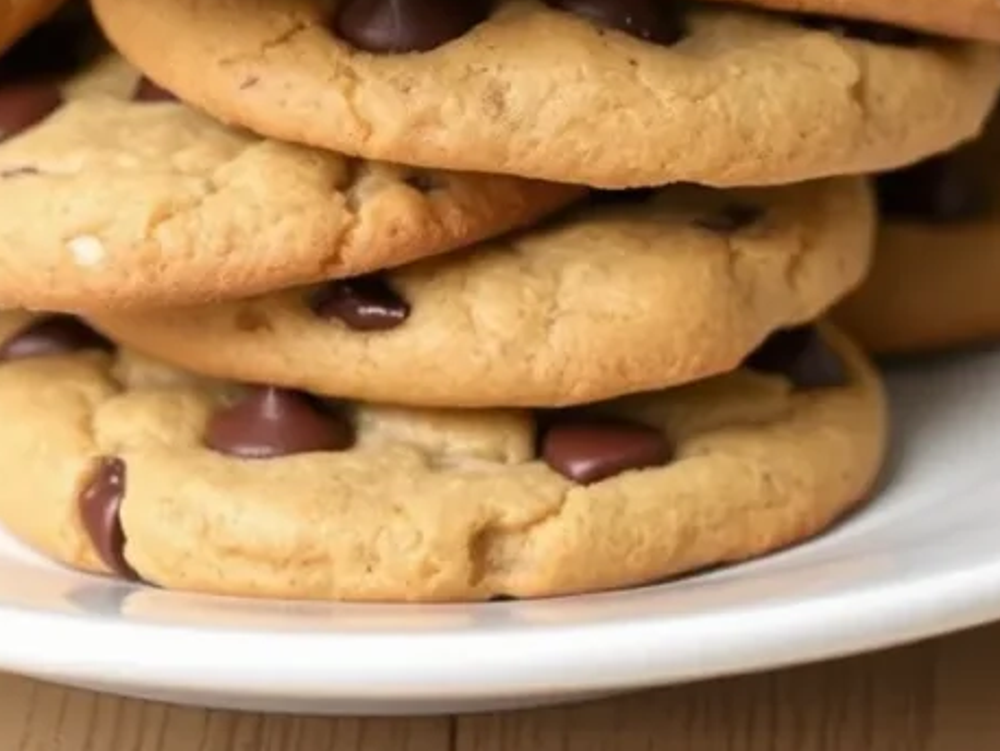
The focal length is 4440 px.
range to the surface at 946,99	14 inches
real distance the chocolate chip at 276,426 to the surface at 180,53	1 inch
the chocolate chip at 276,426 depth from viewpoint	13 inches
